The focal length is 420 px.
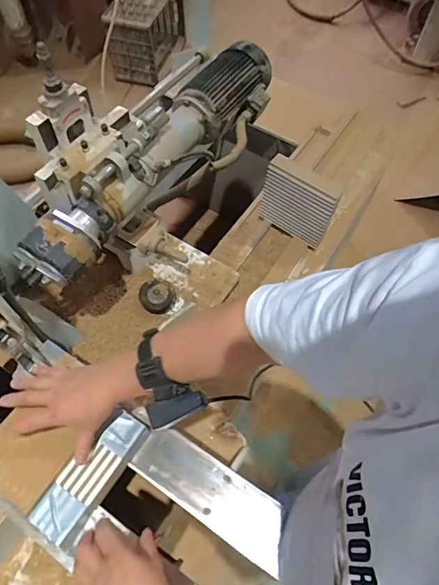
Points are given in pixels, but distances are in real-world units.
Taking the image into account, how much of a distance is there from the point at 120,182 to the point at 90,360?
0.355 metres

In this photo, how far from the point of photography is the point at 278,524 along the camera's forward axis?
57.5 cm

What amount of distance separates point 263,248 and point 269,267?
0.199ft

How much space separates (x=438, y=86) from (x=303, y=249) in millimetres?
1843

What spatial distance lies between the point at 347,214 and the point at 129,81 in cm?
165.9

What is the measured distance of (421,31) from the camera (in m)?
2.217

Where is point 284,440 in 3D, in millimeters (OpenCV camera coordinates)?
(205, 466, 1319)

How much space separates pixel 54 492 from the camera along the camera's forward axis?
0.548 meters

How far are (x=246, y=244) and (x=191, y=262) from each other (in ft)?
0.527

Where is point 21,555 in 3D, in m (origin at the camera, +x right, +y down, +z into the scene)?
(-0.327, 0.435, 0.693)

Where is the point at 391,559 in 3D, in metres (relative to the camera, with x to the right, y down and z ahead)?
(0.101, 0.156, 0.245)

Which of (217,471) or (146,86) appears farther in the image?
(146,86)

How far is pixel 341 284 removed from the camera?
0.352m

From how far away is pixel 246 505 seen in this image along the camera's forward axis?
23.18 inches

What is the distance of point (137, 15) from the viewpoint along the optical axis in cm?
208.2

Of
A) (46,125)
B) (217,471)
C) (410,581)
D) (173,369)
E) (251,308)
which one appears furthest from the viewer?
(46,125)

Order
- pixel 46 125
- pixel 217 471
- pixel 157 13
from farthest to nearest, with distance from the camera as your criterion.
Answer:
1. pixel 157 13
2. pixel 46 125
3. pixel 217 471

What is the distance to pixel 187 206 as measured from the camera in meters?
1.800

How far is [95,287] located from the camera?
943 millimetres

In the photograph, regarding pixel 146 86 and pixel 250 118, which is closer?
pixel 250 118

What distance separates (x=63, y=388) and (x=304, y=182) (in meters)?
0.666

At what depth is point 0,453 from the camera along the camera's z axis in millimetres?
554
